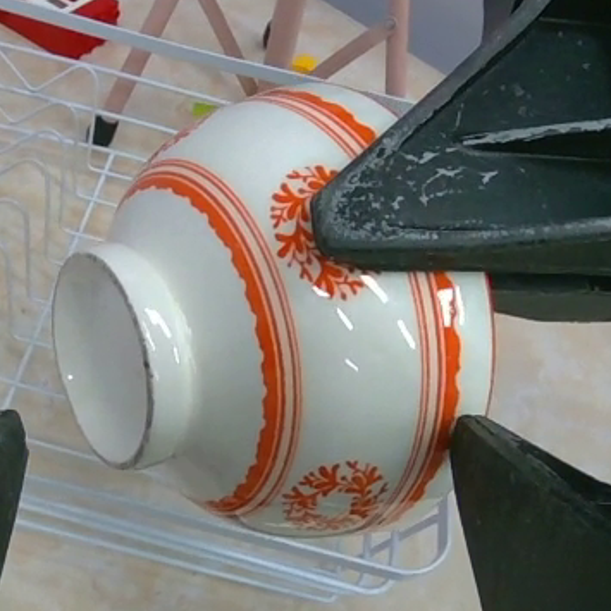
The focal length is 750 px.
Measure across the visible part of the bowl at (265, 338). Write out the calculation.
Real size ≈ 9.5 cm
Edge pixels: (169, 141), (374, 527)
Size in the image = √((374 - 169)² + (527 - 141)²) = 437 px
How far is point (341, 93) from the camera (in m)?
0.160
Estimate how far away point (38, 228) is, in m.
0.509
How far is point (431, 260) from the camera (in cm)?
13.6
